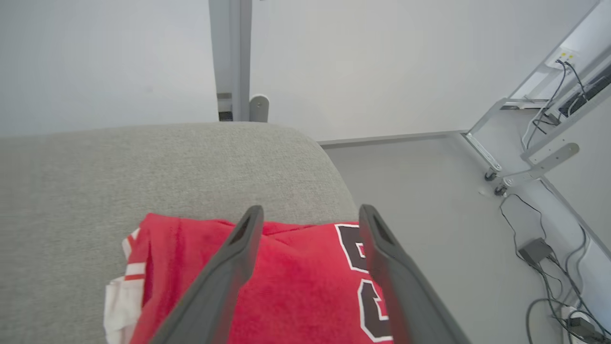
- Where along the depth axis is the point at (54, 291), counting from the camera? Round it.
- about 17 cm
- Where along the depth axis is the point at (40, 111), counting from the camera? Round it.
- about 35 cm
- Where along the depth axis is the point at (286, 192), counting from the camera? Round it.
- about 30 cm
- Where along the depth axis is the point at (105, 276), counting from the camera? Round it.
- about 19 cm
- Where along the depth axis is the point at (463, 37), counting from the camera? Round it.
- about 69 cm
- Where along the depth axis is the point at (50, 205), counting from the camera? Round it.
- about 22 cm
